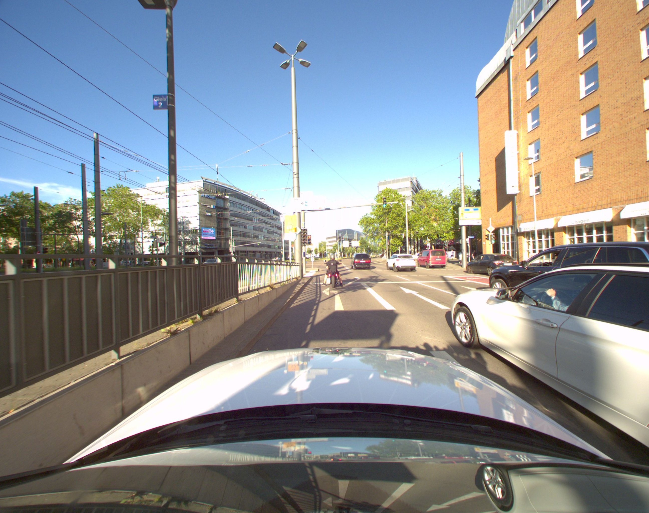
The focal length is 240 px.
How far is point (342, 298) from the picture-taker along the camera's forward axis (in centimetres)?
845

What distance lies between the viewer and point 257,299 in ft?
19.9

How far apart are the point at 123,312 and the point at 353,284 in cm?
1087

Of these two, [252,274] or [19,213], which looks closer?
[252,274]

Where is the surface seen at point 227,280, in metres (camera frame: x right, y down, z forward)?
(-1.97, 0.48, 4.72)

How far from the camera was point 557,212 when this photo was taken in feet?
61.3

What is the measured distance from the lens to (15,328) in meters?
1.55

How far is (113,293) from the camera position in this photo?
2272 mm

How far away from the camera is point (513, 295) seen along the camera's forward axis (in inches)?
115

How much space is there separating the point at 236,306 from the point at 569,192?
23.9 meters

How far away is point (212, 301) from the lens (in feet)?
13.3

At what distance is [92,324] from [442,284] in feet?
41.0

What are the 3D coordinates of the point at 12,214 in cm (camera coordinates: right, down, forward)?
(-5680, -722, 4353)

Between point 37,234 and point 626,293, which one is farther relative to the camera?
point 37,234

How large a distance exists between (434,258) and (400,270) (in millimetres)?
4208

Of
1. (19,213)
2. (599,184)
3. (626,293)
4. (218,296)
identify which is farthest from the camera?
(19,213)

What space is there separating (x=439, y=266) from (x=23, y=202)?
7463 cm

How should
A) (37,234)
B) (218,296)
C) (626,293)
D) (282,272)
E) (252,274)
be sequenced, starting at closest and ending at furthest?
(626,293) → (218,296) → (252,274) → (282,272) → (37,234)

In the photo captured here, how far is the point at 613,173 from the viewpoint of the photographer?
14.9 meters

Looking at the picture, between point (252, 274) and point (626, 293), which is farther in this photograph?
point (252, 274)

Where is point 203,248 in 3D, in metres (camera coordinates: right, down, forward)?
(-36.96, -1.81, 71.40)

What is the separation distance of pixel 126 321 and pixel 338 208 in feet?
63.0

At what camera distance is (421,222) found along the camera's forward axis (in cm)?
6526
